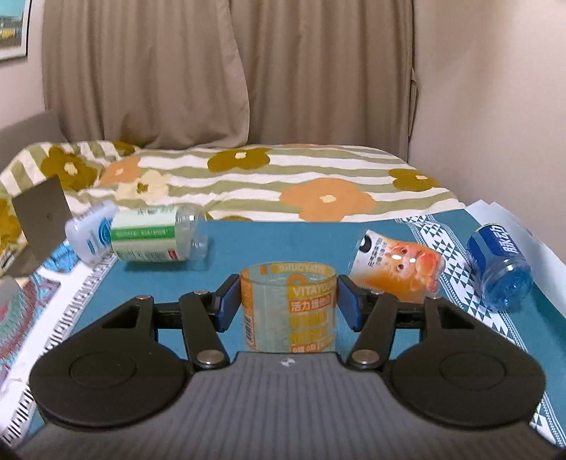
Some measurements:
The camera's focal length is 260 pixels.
Q: Is the distance from the camera to the cat-print cup located at x=396, y=264 smaller than the distance from the camera to the flowered bedspread located at x=283, y=177? True or false?
A: true
Q: 90 millimetres — is the blue bottle located at x=501, y=267 closer than that to the camera? True or false?
A: false
Q: Tell me whether pixel x=288, y=162 is closer to the camera than pixel x=376, y=77. True or false?
A: true
Q: I'd like the distance from the camera to pixel x=95, y=61. No need to be exact. Write numbers in words.
A: one thousand eight millimetres
Q: pixel x=177, y=58 or pixel x=315, y=124 nearer to camera
A: pixel x=177, y=58
Q: How far away from the viewer does pixel x=416, y=45 sit? No need to be exact. Write numbers in words.
A: one thousand thirty-seven millimetres
Q: How much is the distance from the blue bottle located at x=501, y=267 to the cat-print cup located at x=396, y=264? No need to be exact. Write numbers in words.
A: one hundred nineteen millimetres
Q: distance between the flowered bedspread located at x=283, y=177 and pixel x=416, y=45? No need to be exact. Write numbers in words.
A: one thousand thirty-eight millimetres
